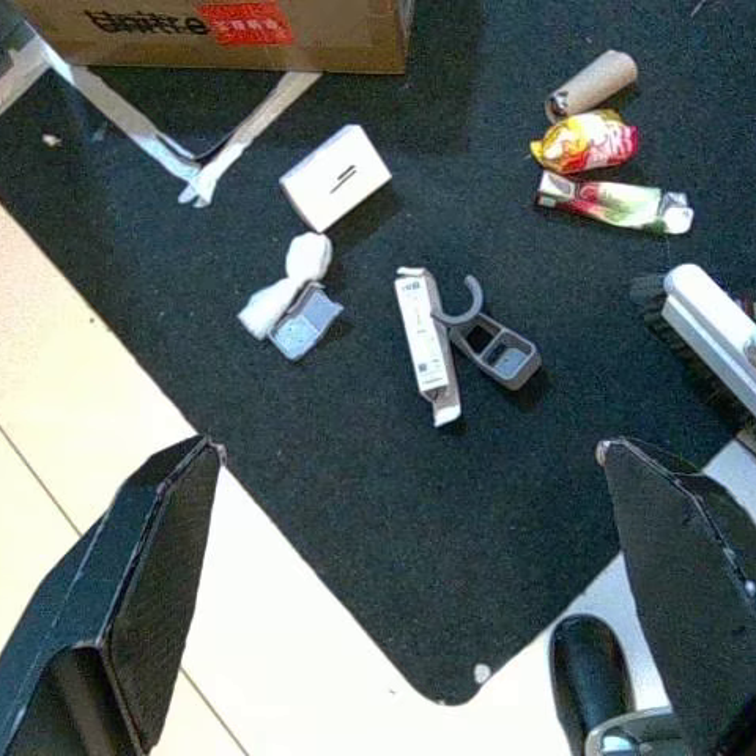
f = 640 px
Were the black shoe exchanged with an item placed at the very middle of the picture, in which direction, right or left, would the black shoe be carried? left
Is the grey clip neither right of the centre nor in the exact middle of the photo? no
